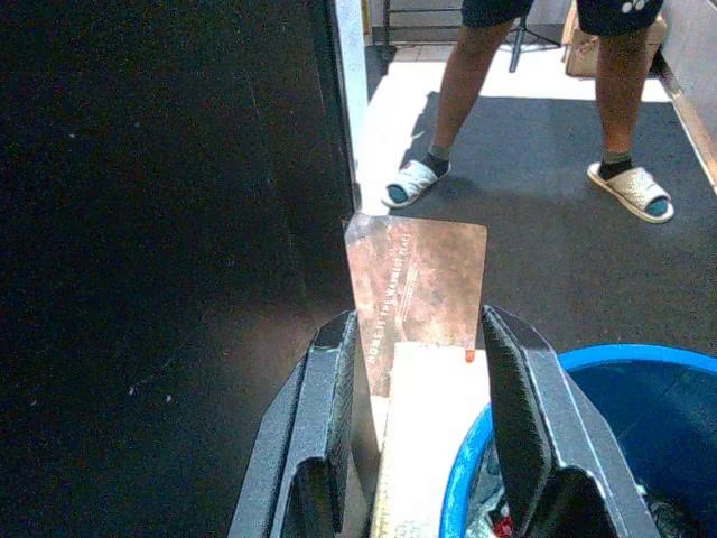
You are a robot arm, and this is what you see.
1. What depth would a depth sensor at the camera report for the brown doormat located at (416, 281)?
42.7 inches.
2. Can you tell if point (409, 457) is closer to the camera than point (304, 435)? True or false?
False.
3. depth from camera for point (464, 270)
Its depth is about 43.3 inches.
